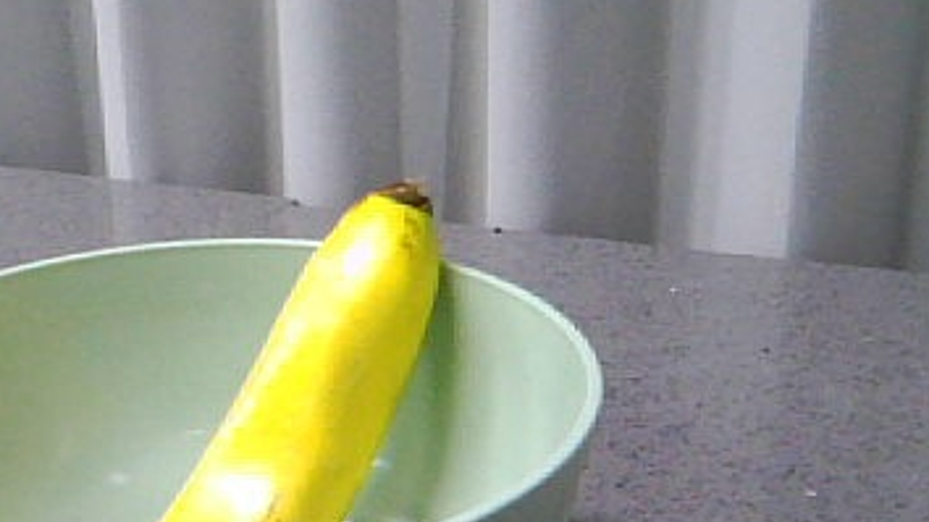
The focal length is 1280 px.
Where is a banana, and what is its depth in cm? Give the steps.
Location: (279, 473)
Edges: (251, 370), (379, 447)
Span in the image = √((379 − 251)² + (447 − 370)²) = 149 px
Physical span ≈ 4.1 cm
Depth = focal length × physical span / span in the image = 1280 × 4.1 / 149 = 35.2 cm
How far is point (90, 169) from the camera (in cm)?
87.9
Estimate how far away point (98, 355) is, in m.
0.397
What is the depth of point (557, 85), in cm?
70.7
